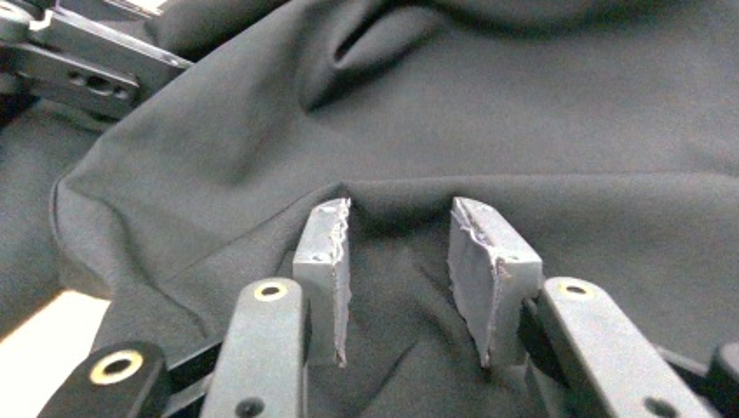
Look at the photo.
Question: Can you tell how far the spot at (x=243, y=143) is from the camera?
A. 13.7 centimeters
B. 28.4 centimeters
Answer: A

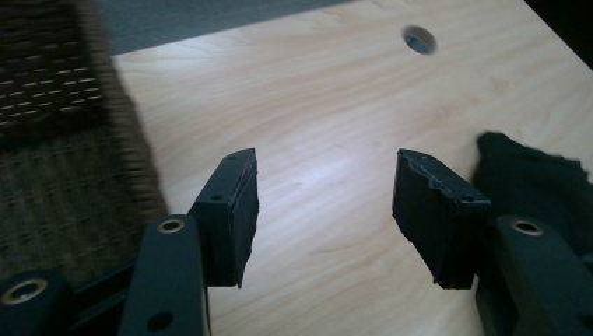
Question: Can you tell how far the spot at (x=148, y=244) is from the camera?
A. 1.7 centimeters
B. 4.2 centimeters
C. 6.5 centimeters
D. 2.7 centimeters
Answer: C

